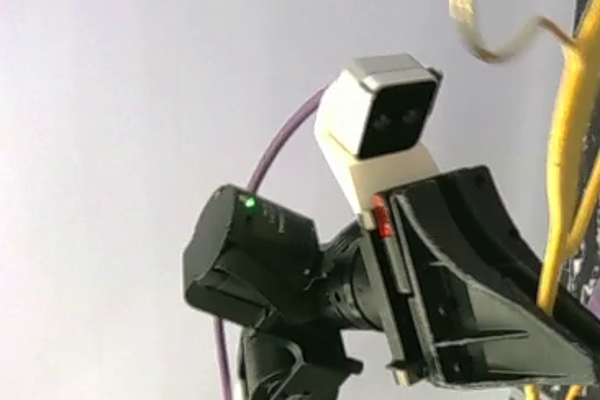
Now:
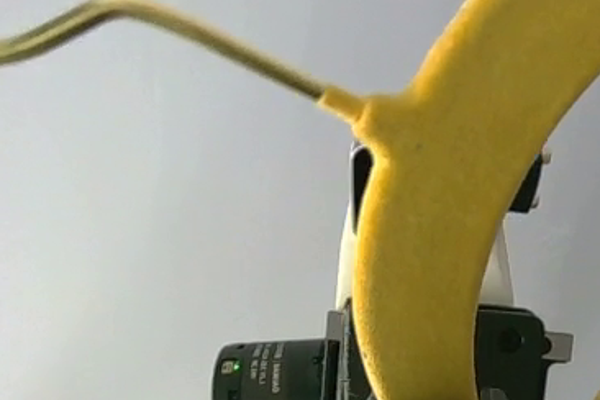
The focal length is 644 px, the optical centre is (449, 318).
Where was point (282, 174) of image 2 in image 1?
[143, 136]
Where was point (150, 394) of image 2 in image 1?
[57, 375]
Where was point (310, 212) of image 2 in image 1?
[179, 169]
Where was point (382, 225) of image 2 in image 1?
moved
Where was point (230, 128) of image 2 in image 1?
[79, 98]
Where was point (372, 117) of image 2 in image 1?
moved
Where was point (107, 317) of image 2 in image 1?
out of view
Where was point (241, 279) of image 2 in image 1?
[125, 246]
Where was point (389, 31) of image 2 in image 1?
out of view
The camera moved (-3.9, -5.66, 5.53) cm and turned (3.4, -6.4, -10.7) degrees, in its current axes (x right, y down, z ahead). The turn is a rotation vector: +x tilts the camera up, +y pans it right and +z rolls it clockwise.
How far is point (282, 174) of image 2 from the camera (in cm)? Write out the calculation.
In image 1: (143, 136)
Lens distortion: small
Without the rotation = (143, 136) rotated by (-3.4, 6.4, 10.7) degrees = (264, 139)
Shift in y = 139 - 174 = -35 px
Pixels from centre = 139 - 318 = -179 px
Depth = (focal length · move down - pixels from centre · move ahead) / shift = (644 · (-5.66) - (-179) · 5.53) / (-35) = (-3645.04 - (-989.87)) / (-35) = -2655.17 / (-35) = 75.9 cm
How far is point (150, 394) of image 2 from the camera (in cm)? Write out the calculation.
In image 1: (57, 375)
Lens distortion: small
Without the rotation = (57, 375) rotated by (-3.4, 6.4, 10.7) degrees = (141, 346)
Shift in y = 346 - 394 = -48 px
Pixels from centre = 346 - 318 = 28 px
Depth = (focal length · move down - pixels from centre · move ahead) / shift = (644 · (-5.66) - 28 · 5.53) / (-48) = (-3645.04 - 154.84) / (-48) = -3799.88 / (-48) = 79.2 cm
